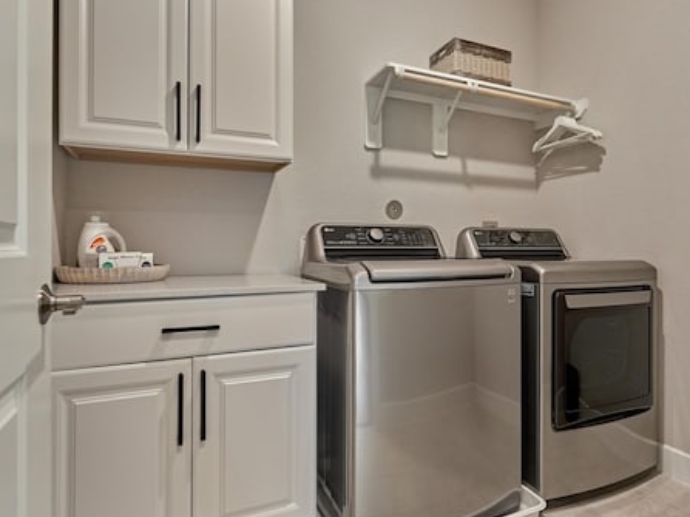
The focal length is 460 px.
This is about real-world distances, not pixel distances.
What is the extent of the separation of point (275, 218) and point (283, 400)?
0.88m

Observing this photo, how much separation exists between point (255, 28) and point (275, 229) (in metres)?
0.83

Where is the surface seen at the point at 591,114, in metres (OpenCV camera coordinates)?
(1.33, -0.77, 2.30)

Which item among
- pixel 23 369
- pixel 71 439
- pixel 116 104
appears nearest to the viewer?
pixel 23 369

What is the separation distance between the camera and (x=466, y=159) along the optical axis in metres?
2.52

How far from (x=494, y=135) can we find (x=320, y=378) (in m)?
1.71

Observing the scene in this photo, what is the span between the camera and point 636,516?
5.48 ft

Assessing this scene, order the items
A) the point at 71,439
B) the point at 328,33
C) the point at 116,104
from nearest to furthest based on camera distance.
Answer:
the point at 71,439 → the point at 116,104 → the point at 328,33

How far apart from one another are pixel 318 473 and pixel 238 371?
0.69 meters

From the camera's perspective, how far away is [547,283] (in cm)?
174

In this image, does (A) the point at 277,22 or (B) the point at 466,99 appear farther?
(B) the point at 466,99

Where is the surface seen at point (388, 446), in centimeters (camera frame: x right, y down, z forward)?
(15, 62, 153)

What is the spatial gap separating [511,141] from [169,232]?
75.6 inches

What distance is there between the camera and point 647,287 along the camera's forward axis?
1.91 metres

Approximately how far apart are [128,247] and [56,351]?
662mm

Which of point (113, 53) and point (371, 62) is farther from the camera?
point (371, 62)

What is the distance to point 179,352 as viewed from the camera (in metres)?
1.47

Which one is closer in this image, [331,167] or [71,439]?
[71,439]

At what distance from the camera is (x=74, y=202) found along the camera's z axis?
1.89 metres

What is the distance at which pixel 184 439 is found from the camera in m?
1.48

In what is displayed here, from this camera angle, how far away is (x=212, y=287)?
1.51 metres

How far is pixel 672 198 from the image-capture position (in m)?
1.89

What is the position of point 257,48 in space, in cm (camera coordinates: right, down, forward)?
(-32, -80, 178)
